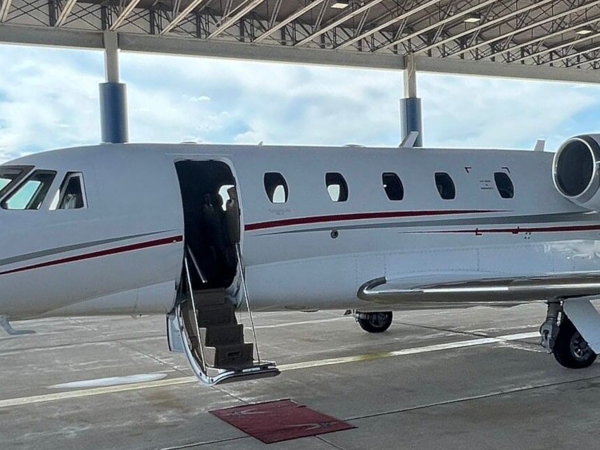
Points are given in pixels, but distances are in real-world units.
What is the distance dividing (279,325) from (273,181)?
18.3ft

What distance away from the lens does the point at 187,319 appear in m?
7.85

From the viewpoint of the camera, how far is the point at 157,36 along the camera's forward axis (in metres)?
23.8

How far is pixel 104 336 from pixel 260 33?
613 inches

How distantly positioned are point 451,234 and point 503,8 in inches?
748

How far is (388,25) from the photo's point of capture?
936 inches

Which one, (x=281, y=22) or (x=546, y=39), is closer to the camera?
(x=281, y=22)

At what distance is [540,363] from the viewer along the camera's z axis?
9.23 meters

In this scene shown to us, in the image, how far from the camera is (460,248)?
30.6ft

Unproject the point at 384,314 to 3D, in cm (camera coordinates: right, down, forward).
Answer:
(139, 148, 1216)

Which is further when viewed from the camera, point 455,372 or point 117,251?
point 455,372

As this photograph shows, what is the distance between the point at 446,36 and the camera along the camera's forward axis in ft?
92.4

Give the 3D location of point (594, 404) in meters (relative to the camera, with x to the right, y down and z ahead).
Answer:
(2.82, 1.72, 7.10)

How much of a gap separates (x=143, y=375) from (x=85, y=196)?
2.69 meters

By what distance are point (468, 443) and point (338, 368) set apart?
3292 mm

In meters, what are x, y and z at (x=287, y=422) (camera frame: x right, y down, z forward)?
(-0.11, 1.79, 6.69)

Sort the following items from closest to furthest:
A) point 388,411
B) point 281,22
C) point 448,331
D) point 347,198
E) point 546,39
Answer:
1. point 388,411
2. point 347,198
3. point 448,331
4. point 281,22
5. point 546,39

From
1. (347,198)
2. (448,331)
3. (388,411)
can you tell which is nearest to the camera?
(388,411)

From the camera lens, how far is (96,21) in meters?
23.1

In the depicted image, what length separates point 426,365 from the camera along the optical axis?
928 centimetres

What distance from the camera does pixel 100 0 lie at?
22.7 meters

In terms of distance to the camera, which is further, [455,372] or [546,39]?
[546,39]

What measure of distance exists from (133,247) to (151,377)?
2.16 meters
